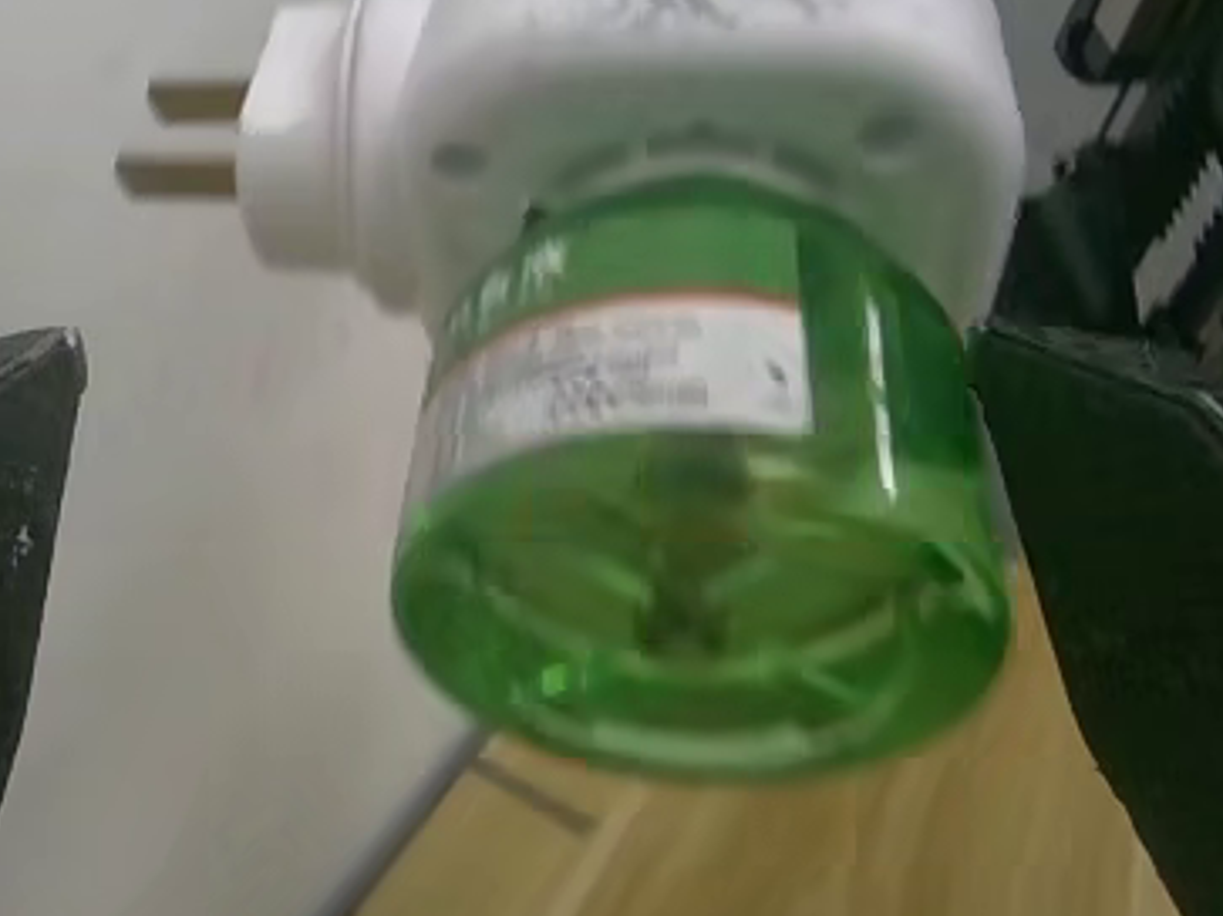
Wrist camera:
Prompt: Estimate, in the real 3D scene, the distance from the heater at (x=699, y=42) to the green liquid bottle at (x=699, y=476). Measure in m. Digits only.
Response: 0.029

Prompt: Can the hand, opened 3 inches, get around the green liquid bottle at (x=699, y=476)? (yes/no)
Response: Yes

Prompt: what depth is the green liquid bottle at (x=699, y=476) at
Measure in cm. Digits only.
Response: 8.1

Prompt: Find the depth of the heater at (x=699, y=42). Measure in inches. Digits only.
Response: 3.5

